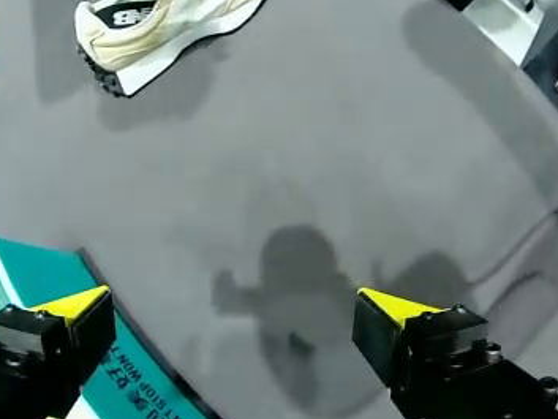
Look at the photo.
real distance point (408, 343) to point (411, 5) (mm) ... 486
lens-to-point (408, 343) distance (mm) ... 76
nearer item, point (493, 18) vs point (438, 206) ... point (438, 206)
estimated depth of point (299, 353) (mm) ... 306
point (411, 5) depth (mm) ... 396
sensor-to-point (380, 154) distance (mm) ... 348
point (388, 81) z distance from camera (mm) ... 367
